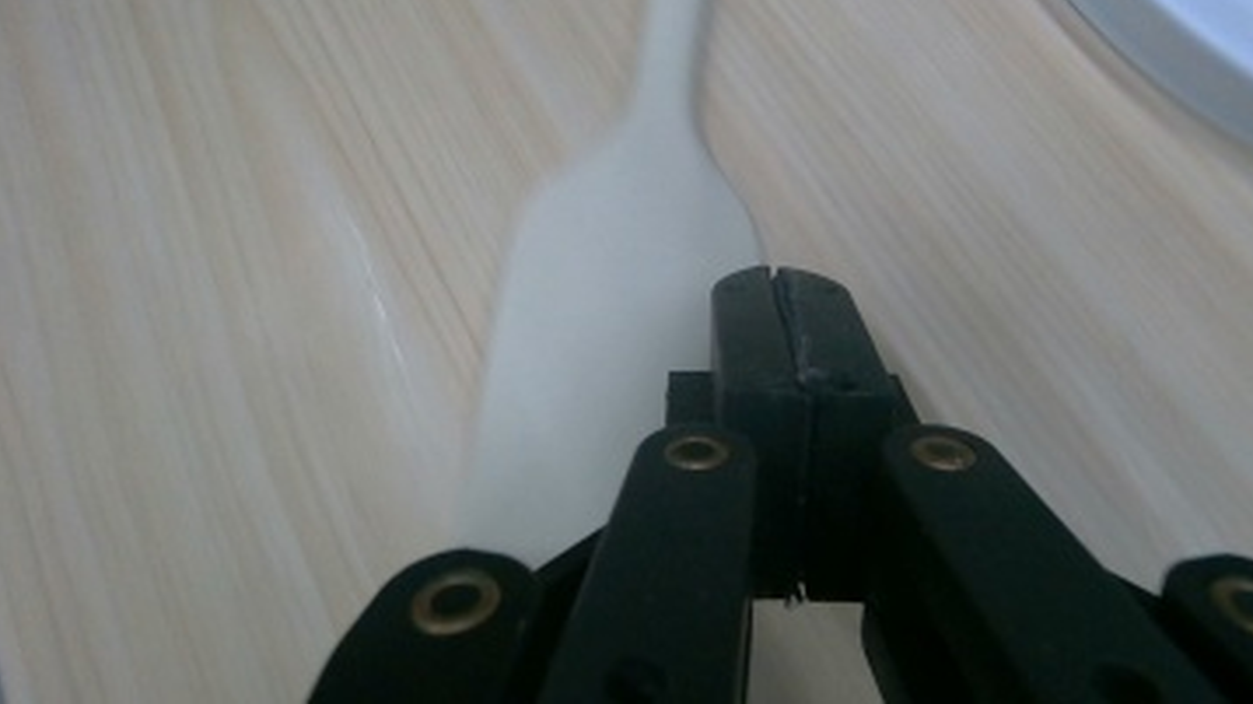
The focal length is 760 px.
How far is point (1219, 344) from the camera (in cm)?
11.4
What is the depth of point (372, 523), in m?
0.111
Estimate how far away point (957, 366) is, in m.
0.114
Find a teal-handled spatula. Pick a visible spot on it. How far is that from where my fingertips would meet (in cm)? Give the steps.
Where the fingertips would meet: at (766, 327), depth ~ 11.2 cm
Teal-handled spatula: at (638, 225), depth ~ 12.4 cm
Ahead = object depth - fingertip depth = 12.4 - 11.2 = 1.2 cm
Right of the fingertips ~ -2.0 cm
Down from the fingertips ~ -1.6 cm
Straight-line distance = sqrt(ahead**2 + right**2 + down**2) = sqrt(1.2**2 + (-2.0)**2 + (-1.6)**2) = 2.8 cm
